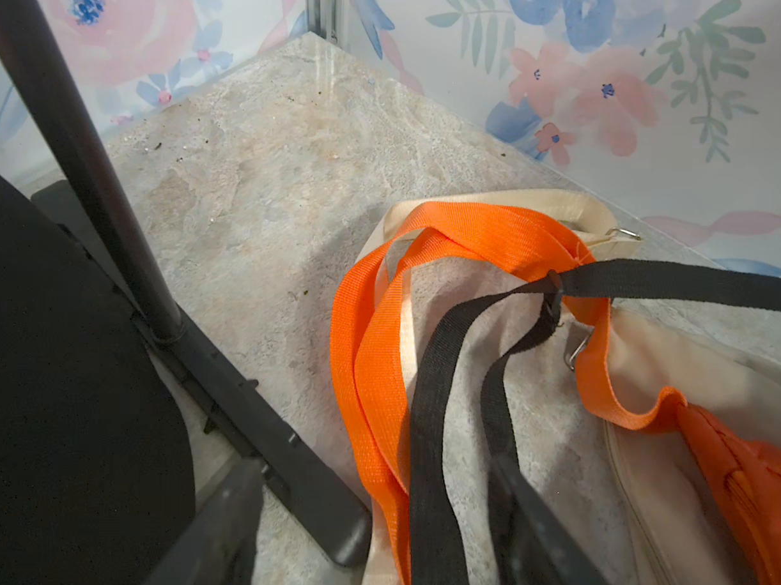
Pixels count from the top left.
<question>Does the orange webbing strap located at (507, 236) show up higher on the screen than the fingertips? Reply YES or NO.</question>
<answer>YES</answer>
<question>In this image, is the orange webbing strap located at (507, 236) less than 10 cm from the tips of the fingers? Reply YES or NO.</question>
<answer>NO</answer>
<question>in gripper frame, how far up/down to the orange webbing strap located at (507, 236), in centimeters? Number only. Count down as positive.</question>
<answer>4.5</answer>
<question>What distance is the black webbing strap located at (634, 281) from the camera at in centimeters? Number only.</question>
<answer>24.5</answer>
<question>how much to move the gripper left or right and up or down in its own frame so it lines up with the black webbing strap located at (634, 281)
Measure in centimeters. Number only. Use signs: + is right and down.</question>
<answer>(14.8, 4.7)</answer>
